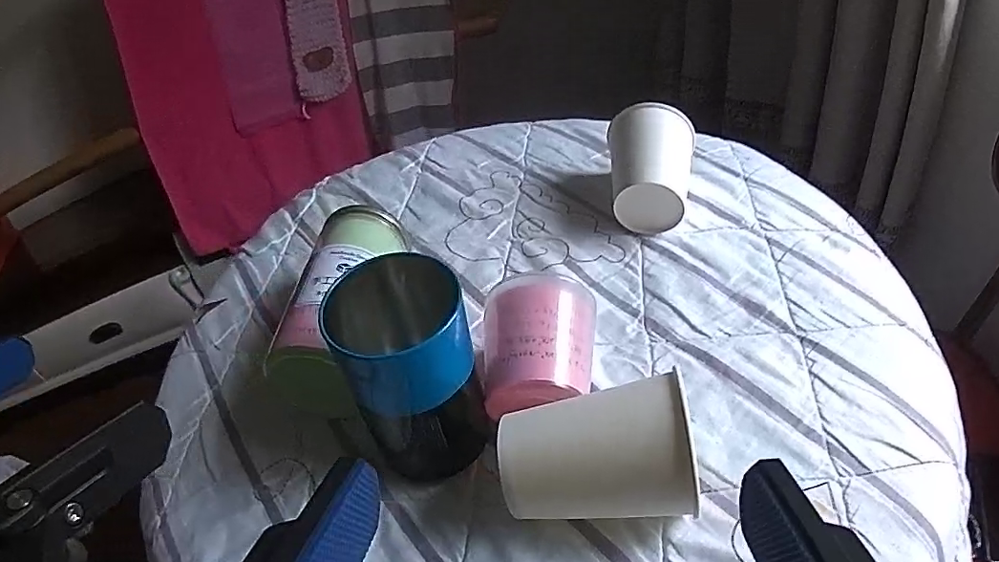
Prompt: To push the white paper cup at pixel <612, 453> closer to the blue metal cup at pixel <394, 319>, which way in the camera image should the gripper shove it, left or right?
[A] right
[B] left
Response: B

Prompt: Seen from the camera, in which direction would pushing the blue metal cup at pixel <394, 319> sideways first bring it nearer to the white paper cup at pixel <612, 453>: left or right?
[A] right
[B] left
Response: A

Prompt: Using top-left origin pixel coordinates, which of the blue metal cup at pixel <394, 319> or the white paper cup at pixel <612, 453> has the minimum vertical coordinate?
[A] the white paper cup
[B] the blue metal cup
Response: B

